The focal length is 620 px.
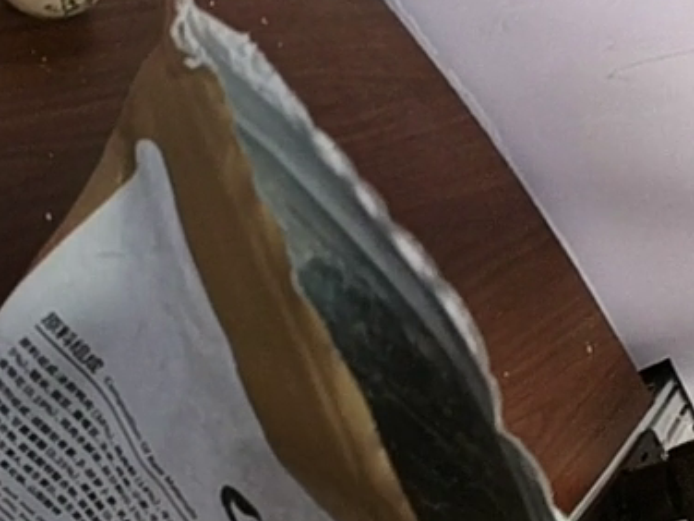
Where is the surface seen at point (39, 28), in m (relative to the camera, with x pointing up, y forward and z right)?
(0.203, 0.465, -0.259)

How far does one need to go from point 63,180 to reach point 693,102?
2.032 feet

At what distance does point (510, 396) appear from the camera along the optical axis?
0.541 metres

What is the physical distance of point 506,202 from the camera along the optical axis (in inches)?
26.82

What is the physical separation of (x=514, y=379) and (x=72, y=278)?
0.485 meters

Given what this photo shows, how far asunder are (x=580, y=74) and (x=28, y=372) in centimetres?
69.3

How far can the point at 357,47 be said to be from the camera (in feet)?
2.224

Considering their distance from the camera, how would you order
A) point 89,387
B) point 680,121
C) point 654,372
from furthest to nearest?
point 654,372 → point 680,121 → point 89,387

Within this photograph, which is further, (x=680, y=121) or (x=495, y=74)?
(x=495, y=74)

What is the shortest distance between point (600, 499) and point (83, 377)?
550mm

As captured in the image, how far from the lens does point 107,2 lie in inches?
20.48

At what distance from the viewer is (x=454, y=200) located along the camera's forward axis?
2.071 feet

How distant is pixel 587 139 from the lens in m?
0.696

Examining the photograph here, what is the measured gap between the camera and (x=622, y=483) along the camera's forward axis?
0.549 m

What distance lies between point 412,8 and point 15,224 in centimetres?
60.0

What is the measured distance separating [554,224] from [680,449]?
0.343m

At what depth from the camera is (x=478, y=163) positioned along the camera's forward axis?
0.688 metres

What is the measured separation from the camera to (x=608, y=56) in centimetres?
64.9

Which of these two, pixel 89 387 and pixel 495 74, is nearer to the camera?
pixel 89 387

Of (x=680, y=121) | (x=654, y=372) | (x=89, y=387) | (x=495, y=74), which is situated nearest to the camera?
(x=89, y=387)

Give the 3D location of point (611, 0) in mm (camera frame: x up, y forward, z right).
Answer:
(297, 625, 301)

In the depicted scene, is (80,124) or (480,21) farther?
(480,21)

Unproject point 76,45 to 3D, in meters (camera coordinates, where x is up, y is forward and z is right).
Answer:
(0.188, 0.477, -0.228)
